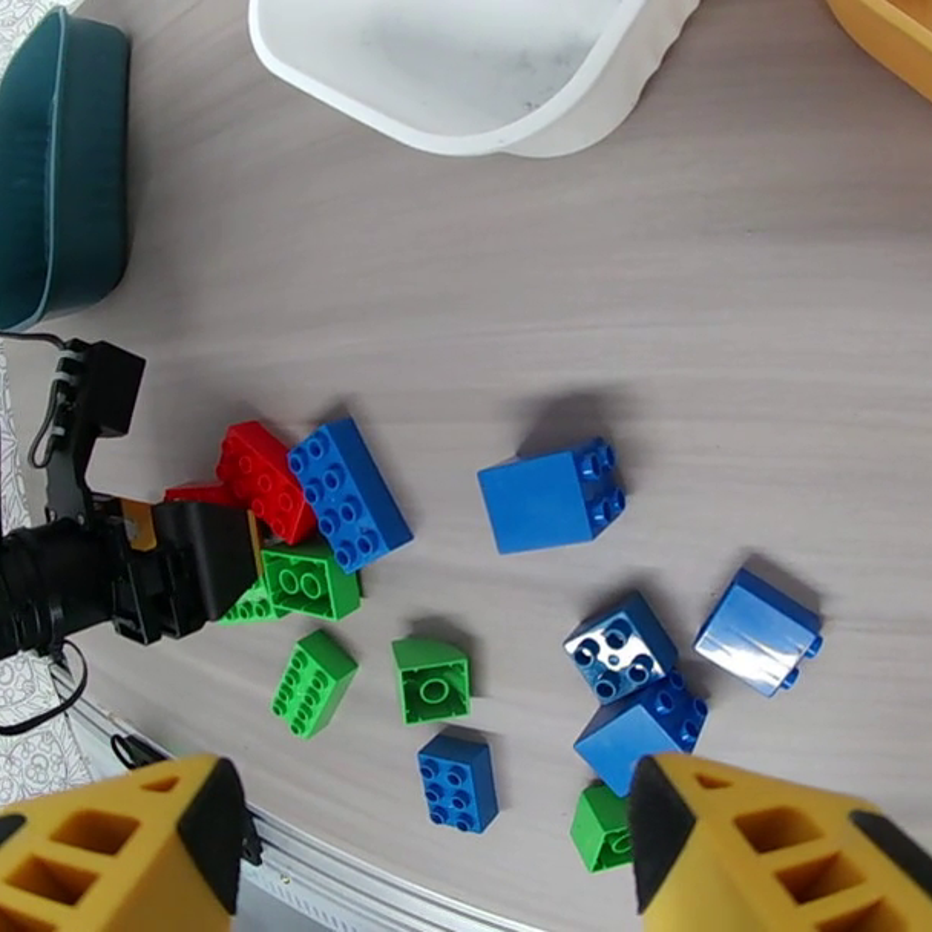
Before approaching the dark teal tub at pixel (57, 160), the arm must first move 24 cm left and 12 cm up.
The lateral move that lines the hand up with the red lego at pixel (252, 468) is 10 cm left.
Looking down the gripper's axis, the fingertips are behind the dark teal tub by 30 cm.
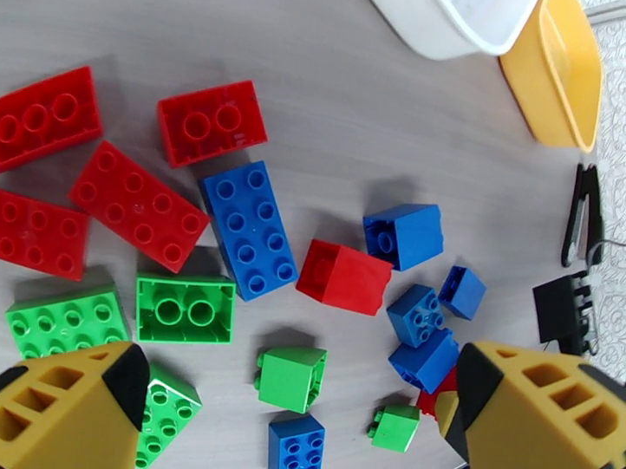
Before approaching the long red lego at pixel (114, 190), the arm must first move 8 cm left and 2 cm up.
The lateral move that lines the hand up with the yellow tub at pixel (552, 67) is 23 cm right.
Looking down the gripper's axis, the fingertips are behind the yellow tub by 21 cm.
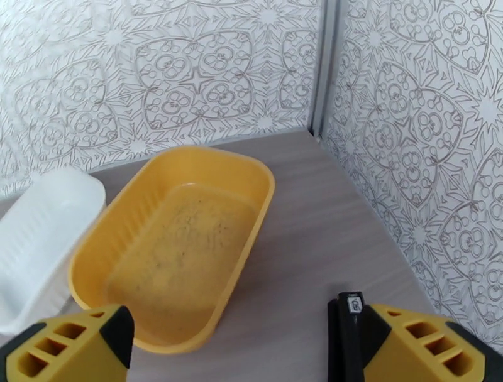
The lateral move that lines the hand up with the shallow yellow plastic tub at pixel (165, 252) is 10 cm left.
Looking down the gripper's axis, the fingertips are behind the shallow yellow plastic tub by 18 cm.
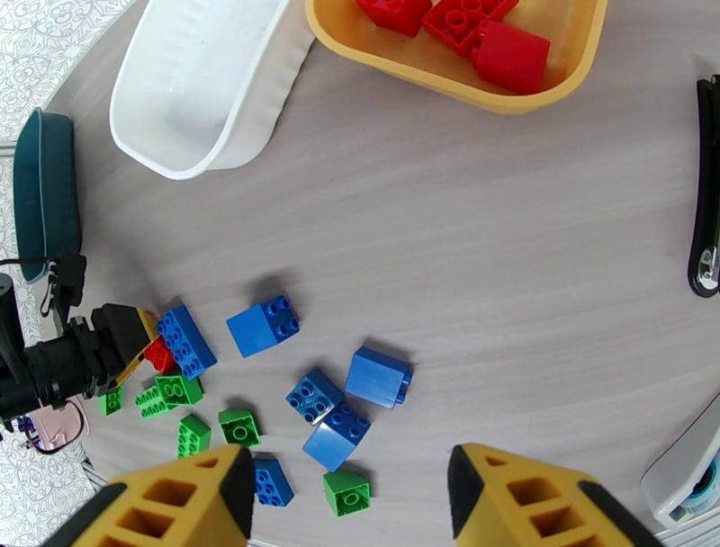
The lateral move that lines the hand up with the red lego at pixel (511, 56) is 8 cm right.
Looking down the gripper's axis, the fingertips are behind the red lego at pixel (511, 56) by 15 cm.
